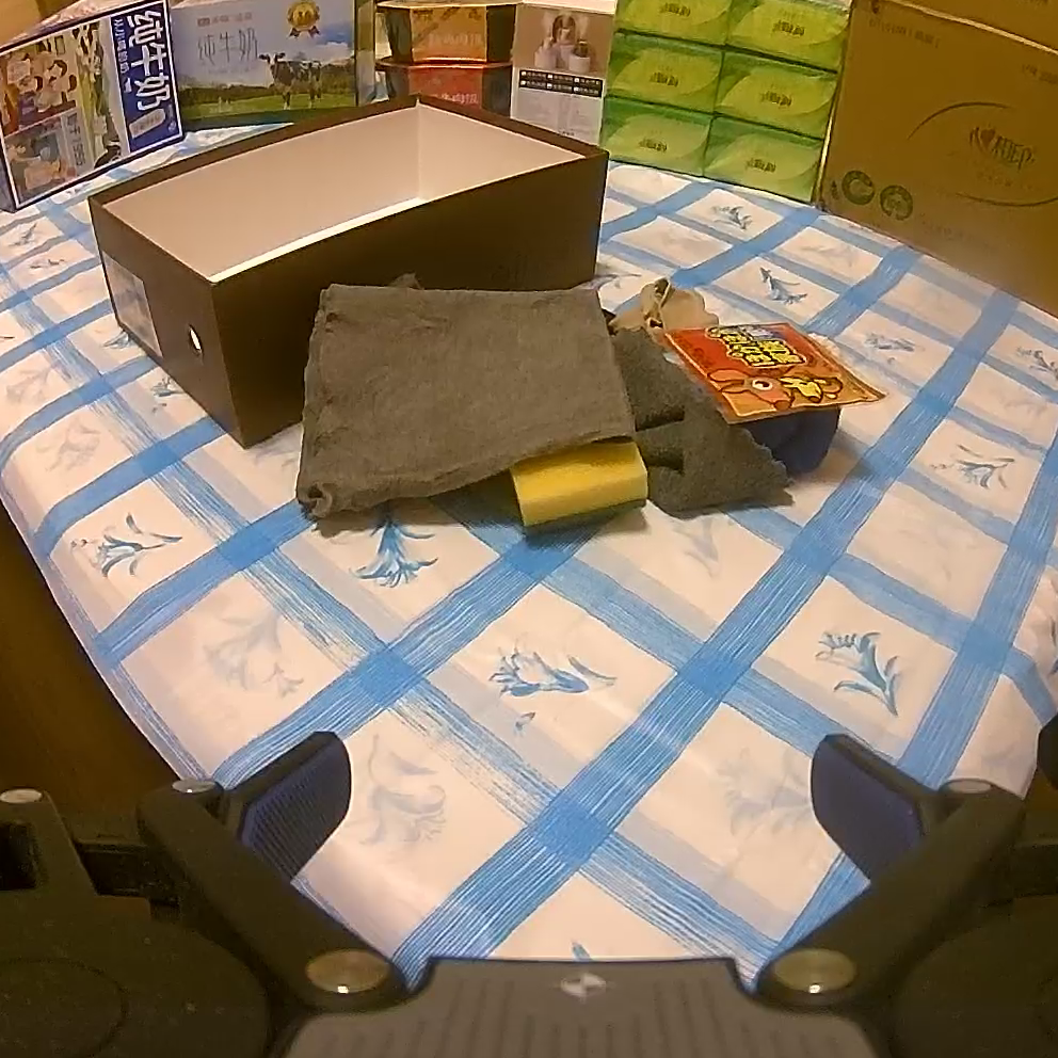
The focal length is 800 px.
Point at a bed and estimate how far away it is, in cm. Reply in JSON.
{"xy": [606, 619], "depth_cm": 40.8}
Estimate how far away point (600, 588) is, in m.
0.421
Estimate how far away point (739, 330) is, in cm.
54.6
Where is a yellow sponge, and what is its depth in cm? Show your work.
Pixel: (578, 486)
Edge pixels: (513, 502), (647, 469)
Size in pixels = √((647 - 513)² + (502 - 469)²) = 138 px
Real size ≈ 7.3 cm
Depth = focal length × real size / size in pixels = 800 × 7.3 / 138 = 42.3 cm
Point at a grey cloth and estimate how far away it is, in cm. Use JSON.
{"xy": [457, 385], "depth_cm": 45.0}
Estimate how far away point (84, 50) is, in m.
0.716
